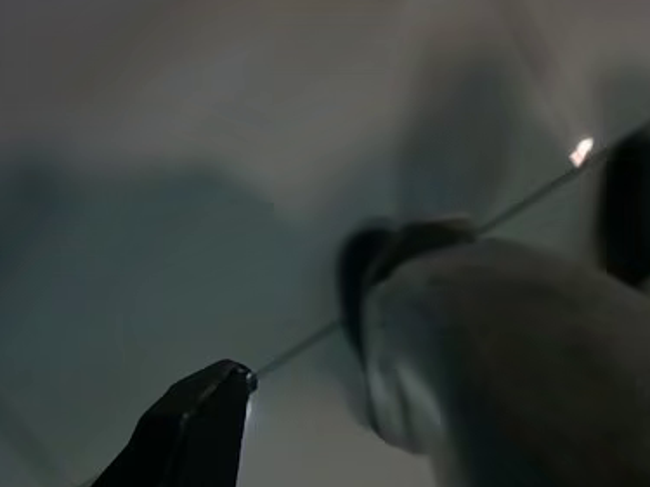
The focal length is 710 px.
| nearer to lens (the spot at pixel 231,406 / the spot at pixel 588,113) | The spot at pixel 231,406. |
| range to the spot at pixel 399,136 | 58.1 cm. |
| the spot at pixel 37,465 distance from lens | 61.7 cm. |
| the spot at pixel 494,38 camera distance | 56.6 cm. |
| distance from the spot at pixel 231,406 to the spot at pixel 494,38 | 52.2 cm. |
